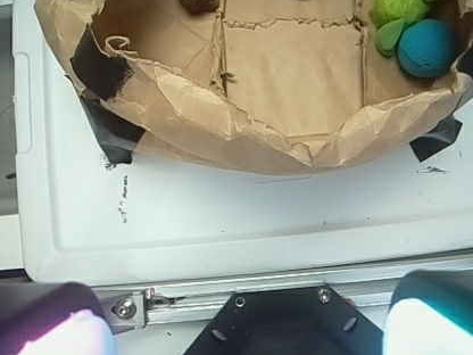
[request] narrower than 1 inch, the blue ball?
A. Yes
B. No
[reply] B
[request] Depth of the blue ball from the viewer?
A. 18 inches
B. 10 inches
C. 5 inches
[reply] B
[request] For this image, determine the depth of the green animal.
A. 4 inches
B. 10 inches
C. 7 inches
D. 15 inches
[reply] B
